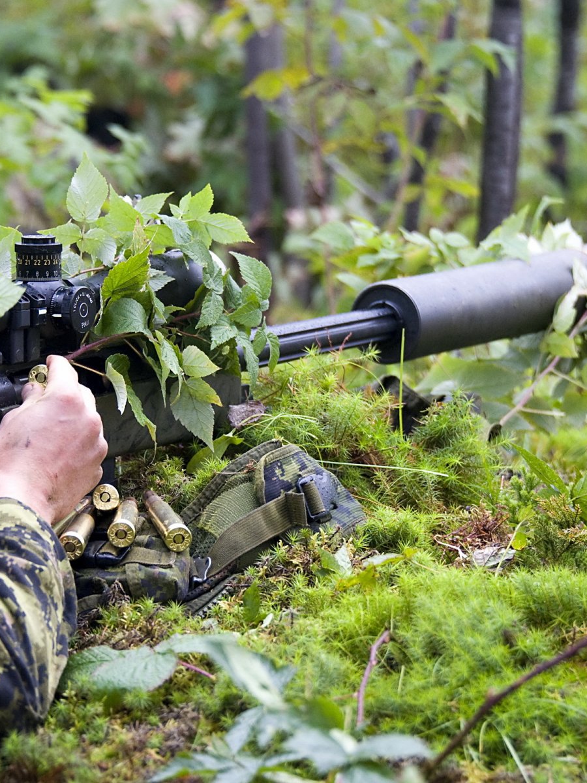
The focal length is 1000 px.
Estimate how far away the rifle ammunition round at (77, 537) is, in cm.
235.0
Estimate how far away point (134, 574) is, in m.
2.354
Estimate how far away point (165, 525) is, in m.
2.436
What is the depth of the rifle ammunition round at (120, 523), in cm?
238.7
